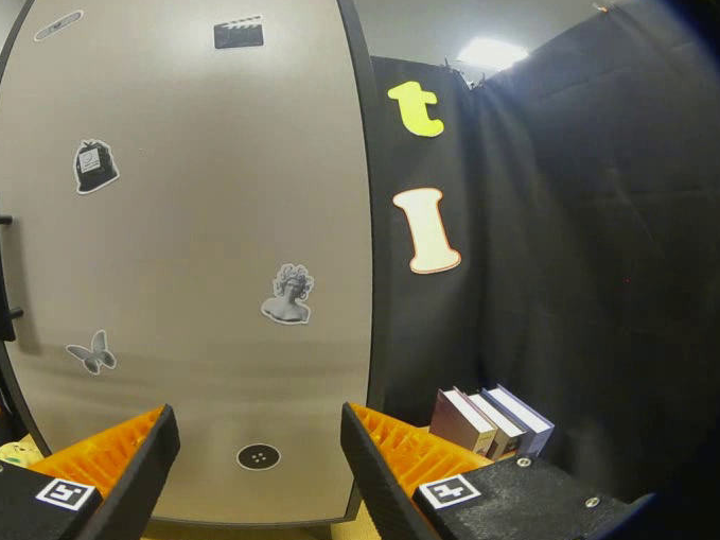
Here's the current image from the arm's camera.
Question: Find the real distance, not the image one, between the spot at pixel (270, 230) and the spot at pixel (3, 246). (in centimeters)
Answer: ~27.3 centimeters

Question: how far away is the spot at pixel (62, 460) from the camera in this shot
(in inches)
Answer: ~2.4 inches

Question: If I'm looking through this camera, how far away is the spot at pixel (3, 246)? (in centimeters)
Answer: ~18.8 centimeters

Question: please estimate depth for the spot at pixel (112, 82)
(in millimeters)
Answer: ~205 millimeters

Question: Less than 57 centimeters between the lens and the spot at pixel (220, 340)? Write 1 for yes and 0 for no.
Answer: 1

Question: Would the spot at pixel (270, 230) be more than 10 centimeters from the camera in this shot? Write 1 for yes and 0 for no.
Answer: 1

